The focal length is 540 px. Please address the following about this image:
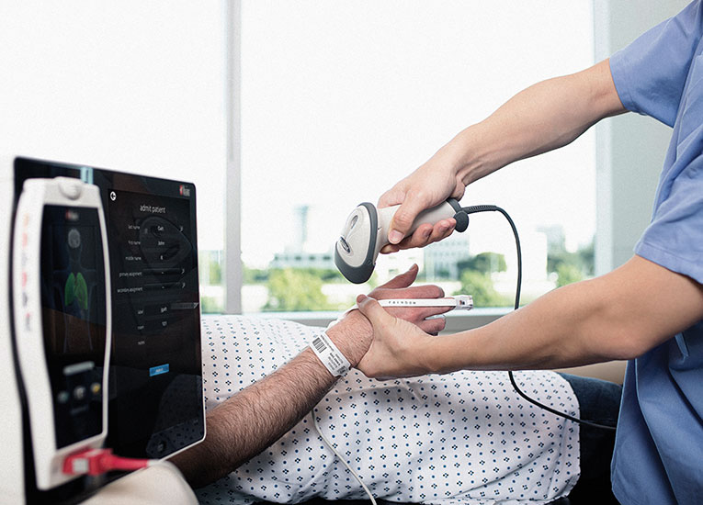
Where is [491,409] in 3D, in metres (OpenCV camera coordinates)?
(0.30, 0.34, 1.18)

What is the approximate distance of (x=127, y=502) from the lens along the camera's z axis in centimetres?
56

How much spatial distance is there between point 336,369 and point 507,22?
6.65ft

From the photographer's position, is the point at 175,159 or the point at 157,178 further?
the point at 175,159

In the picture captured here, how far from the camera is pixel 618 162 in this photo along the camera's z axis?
2.38 metres

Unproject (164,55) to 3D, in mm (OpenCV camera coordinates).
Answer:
(-719, -760, 2096)

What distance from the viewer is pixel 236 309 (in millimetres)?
2178

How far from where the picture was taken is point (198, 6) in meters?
2.15

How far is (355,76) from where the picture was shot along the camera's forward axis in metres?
2.31

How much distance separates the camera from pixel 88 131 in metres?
1.97

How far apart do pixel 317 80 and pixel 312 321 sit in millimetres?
1008

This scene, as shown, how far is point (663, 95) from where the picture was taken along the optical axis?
0.88 m

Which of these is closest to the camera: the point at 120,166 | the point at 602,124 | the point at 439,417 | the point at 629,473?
the point at 629,473

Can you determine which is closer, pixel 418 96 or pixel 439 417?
pixel 439 417

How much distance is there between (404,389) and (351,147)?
1391 mm

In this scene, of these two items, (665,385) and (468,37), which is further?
(468,37)

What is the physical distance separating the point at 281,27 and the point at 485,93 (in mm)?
923

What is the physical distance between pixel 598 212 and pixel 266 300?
5.07 ft

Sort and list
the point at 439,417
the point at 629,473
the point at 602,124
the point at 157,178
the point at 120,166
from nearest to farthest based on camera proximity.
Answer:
the point at 157,178, the point at 629,473, the point at 439,417, the point at 120,166, the point at 602,124

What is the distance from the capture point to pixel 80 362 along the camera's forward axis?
1.66 feet

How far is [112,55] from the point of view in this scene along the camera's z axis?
202cm

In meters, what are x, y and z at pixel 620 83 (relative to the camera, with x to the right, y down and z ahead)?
(0.45, -0.28, 0.91)

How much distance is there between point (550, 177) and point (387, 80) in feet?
2.89
